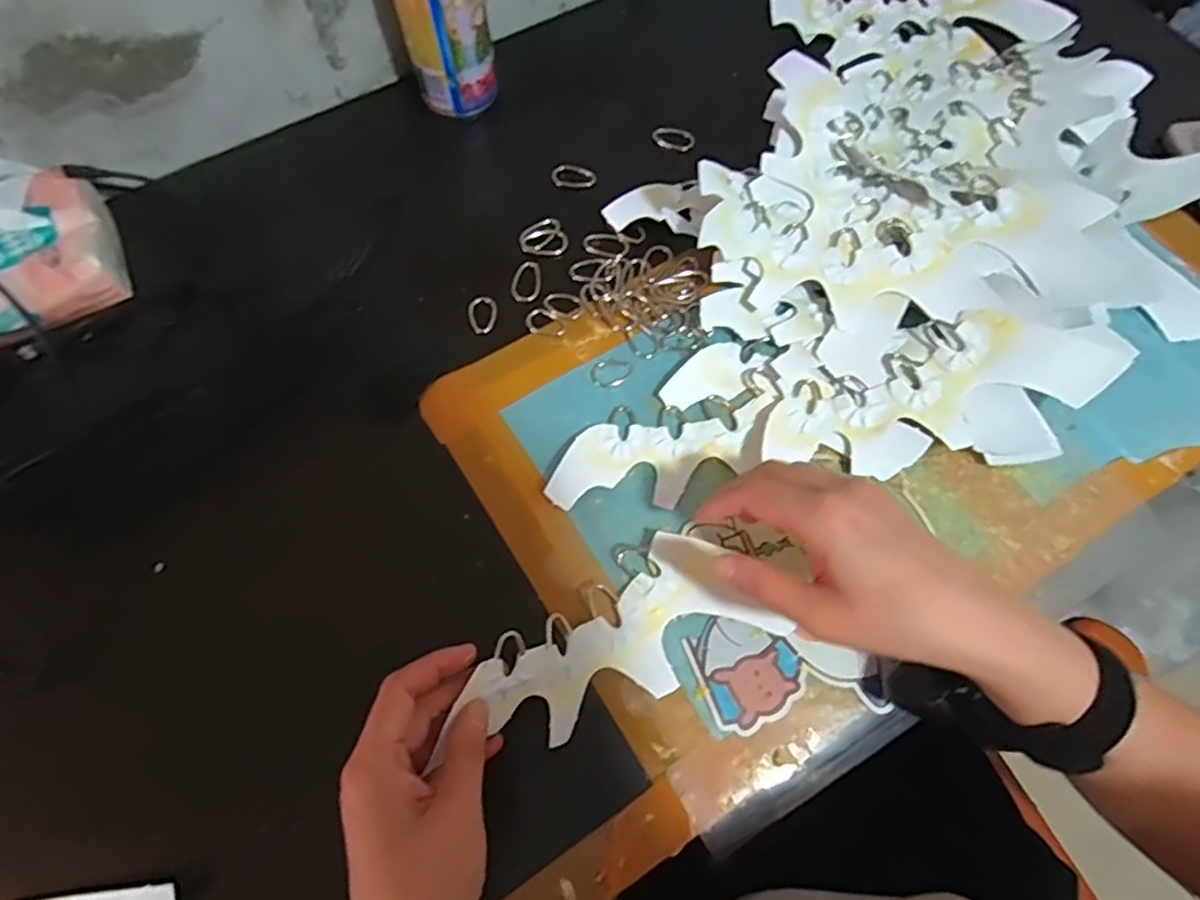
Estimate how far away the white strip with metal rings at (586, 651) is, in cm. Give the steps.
Edge pixels: (423, 772), (753, 605)
Physical size ~ 21.0 cm
Size in the image = sqrt((753 - 423)**2 + (772 - 605)**2) = 370 px
Focal length ~ 670 px
Distance from the camera = focal length * physical size / size in the image = 670 * 21.0 / 370 = 38.0 cm
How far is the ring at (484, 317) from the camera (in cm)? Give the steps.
Edge pixels: (482, 295), (482, 335)
Physical size ~ 2.9 cm
Size in the image = 335 - 295 = 40 px
Distance from the camera = focal length * physical size / size in the image = 670 * 2.9 / 40 = 48.6 cm
